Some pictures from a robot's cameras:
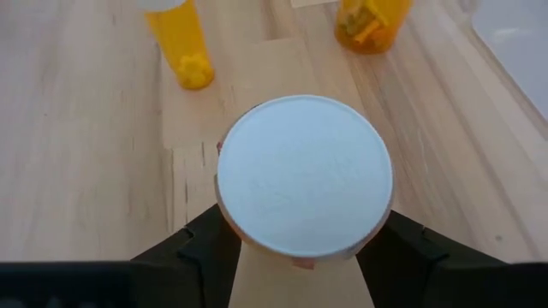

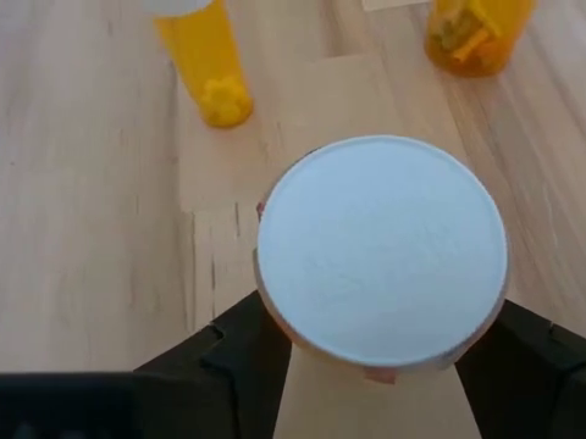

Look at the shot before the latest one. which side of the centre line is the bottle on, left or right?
right
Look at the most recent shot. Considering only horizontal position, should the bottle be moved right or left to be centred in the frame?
left
